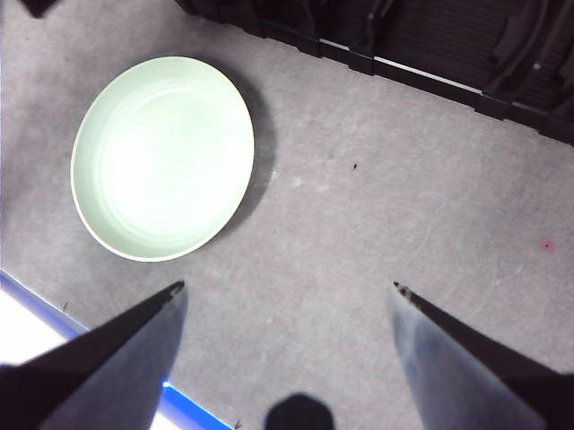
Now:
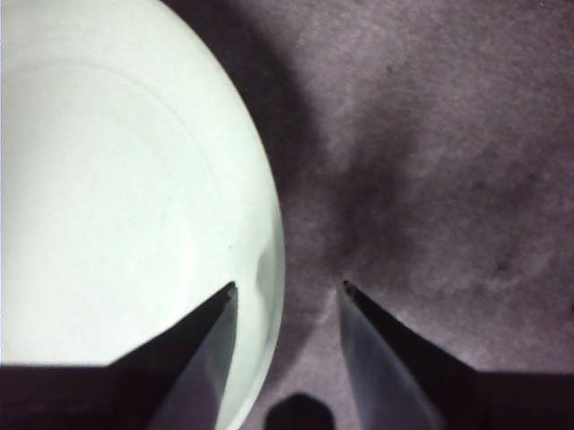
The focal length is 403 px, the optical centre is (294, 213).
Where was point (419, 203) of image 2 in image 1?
[304, 136]
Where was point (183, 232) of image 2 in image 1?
[217, 154]
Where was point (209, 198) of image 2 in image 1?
[228, 140]
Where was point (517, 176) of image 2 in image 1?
[335, 124]
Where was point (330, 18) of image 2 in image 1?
[274, 77]
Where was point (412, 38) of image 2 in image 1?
[301, 82]
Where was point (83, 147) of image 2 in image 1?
[180, 125]
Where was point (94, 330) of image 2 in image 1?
[175, 200]
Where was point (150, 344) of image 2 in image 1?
on the gripper
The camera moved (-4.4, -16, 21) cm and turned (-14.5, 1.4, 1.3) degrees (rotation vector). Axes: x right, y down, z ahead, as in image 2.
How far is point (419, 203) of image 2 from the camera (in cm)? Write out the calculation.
Match in image 1: (304, 136)
Lens distortion: small
With the camera's turn undone = (304, 136) rotated by (14.5, -1.4, -1.3) degrees = (291, 22)
Disparity in y = 22 - 203 = -181 px
Pixels from centre = 22 - 213 = -191 px
Depth = (focal length * move down - pixels from centre * move ahead) / disparity = (403 * (-16) - (-191) * 21) / (-181) = (-6448 - (-4011)) / (-181) = -2437 / (-181) = 13.5 cm
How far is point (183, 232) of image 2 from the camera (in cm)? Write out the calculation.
Match in image 1: (217, 154)
Lens distortion: small
With the camera's turn undone = (217, 154) rotated by (14.5, -1.4, -1.3) degrees = (198, 45)
Disparity in y = 45 - 232 = -187 px
Pixels from centre = 45 - 213 = -168 px
Depth = (focal length * move down - pixels from centre * move ahead) / disparity = (403 * (-16) - (-168) * 21) / (-187) = (-6448 - (-3528)) / (-187) = -2920 / (-187) = 15.6 cm
